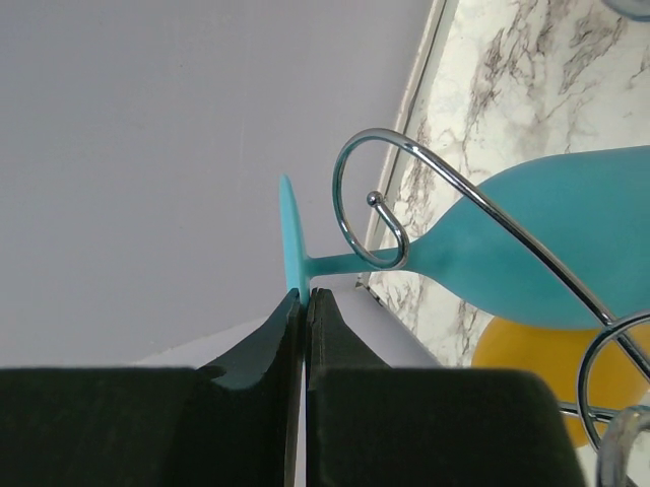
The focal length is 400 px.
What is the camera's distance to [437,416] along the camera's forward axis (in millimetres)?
31

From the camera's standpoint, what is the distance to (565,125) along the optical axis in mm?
392

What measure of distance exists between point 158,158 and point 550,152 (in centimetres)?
41.7

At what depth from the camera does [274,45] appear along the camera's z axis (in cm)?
43.0

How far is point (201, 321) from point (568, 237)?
0.56 metres

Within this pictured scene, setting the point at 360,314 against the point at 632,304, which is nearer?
the point at 632,304

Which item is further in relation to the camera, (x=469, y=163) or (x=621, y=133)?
(x=469, y=163)

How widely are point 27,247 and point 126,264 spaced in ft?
0.33

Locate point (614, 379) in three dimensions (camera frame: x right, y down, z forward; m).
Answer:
(0.151, 0.069, 0.207)

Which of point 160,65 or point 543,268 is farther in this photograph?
point 160,65

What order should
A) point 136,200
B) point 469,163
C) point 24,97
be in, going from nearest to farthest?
point 24,97, point 136,200, point 469,163

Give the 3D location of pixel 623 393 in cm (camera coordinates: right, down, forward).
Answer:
(15.6, 7.6, 20.8)

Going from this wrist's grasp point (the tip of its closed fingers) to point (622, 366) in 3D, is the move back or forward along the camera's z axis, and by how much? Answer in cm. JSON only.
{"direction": "forward", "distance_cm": 5.6}

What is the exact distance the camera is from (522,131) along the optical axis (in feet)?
1.41

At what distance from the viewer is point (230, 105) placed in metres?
0.44

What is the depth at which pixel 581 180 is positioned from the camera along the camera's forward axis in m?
0.15

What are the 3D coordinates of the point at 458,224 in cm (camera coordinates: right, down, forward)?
(5.1, -1.0, 15.6)

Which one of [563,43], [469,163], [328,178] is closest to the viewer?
[563,43]

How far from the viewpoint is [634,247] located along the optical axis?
0.472 ft

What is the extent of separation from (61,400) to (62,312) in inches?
21.11

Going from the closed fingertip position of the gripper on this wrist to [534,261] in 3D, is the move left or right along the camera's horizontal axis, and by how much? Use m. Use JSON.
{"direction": "right", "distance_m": 0.083}

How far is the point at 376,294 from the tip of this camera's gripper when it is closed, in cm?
60.4

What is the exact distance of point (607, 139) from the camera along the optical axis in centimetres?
36.5

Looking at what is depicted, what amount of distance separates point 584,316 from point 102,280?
495 millimetres

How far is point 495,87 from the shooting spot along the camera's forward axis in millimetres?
446

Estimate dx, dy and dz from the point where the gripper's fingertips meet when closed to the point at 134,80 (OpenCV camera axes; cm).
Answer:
(-17.8, -17.9, 22.6)

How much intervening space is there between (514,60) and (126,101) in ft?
1.31
